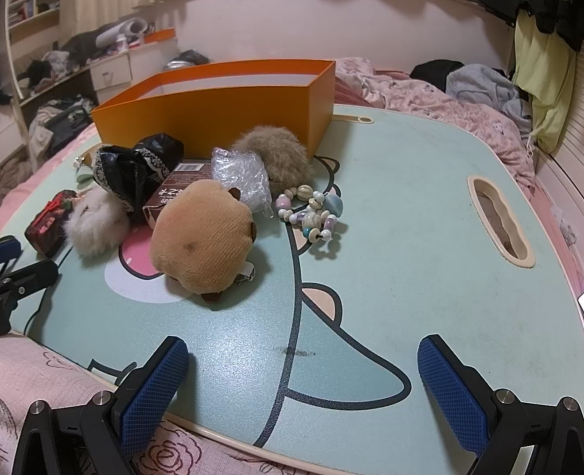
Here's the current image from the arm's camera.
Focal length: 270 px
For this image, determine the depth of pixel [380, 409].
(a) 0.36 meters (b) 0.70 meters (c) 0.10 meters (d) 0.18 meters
(c)

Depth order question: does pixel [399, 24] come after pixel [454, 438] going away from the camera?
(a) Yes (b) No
(a)

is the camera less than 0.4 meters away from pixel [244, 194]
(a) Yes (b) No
(a)

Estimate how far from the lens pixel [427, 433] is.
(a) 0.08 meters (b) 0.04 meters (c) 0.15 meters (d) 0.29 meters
(a)

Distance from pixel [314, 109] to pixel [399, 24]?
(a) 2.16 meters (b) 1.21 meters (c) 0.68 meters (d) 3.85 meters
(b)

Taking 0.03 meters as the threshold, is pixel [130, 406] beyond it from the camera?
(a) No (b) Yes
(b)

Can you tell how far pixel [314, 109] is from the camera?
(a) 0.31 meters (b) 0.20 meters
(b)

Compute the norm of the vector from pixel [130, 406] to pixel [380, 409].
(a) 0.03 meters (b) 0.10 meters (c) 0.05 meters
(b)

